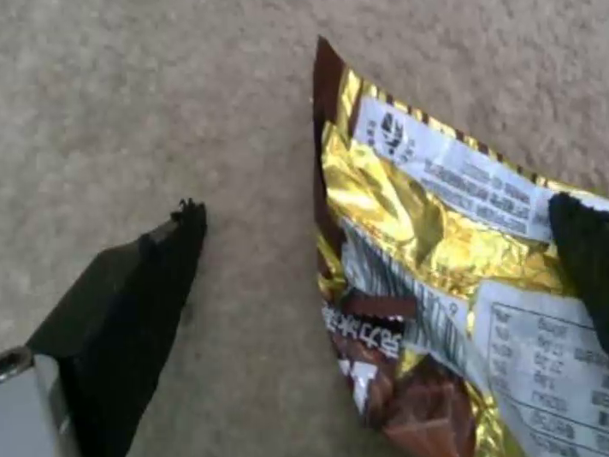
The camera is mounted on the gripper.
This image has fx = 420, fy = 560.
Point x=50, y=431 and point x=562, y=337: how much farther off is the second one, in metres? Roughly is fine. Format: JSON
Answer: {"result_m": 0.04}
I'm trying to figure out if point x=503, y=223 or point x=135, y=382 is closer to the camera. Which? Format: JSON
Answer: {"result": "point x=135, y=382"}
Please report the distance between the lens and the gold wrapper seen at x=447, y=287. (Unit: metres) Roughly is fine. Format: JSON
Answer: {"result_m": 0.11}
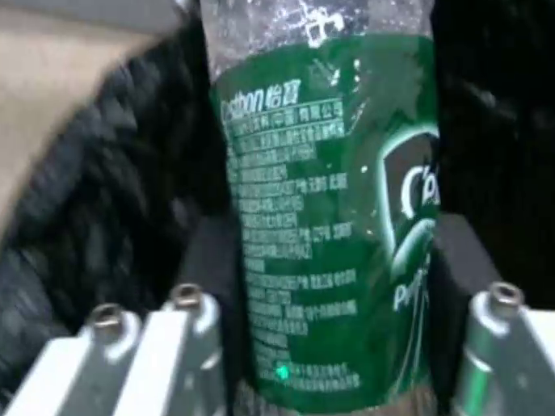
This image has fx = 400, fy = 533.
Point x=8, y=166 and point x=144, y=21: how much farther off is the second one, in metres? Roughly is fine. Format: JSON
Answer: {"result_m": 0.15}
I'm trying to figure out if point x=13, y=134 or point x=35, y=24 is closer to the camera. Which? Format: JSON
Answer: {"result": "point x=13, y=134"}
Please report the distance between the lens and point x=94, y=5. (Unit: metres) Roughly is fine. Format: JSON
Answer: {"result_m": 0.63}
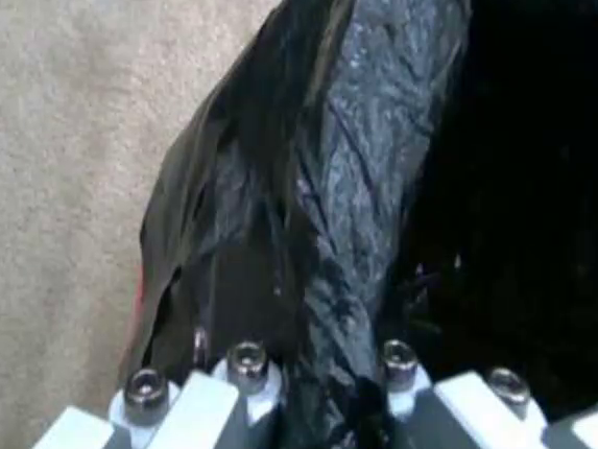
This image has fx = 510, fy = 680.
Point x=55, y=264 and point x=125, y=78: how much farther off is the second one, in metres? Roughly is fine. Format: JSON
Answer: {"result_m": 0.08}
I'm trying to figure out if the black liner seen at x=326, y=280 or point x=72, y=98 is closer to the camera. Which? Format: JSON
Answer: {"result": "black liner seen at x=326, y=280"}
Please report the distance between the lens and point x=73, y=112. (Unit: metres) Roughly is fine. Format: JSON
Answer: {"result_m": 0.41}
